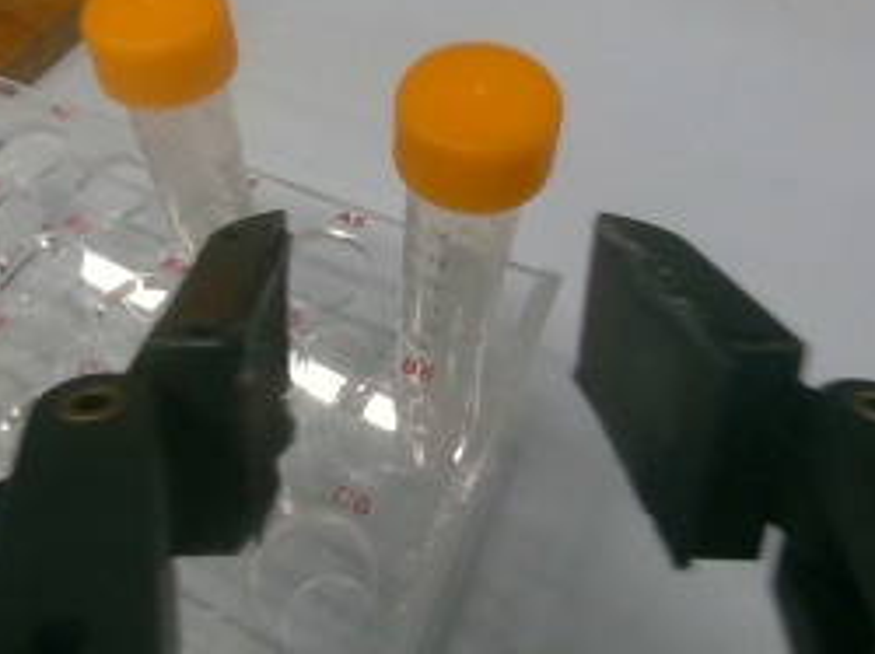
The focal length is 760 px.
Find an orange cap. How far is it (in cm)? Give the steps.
Position in the image: (155, 15)
Edge pixels: (94, 51), (230, 21)
Apparent span = √((230 − 94)² + (51 − 21)²) = 139 px
Physical span ≈ 1.9 cm
Distance = focal length × physical span / apparent span = 760 × 1.9 / 139 = 10.4 cm
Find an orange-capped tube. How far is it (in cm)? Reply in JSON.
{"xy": [481, 110], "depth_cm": 9.1}
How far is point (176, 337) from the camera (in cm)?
7.3
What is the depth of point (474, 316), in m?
0.12
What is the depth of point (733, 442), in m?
0.07
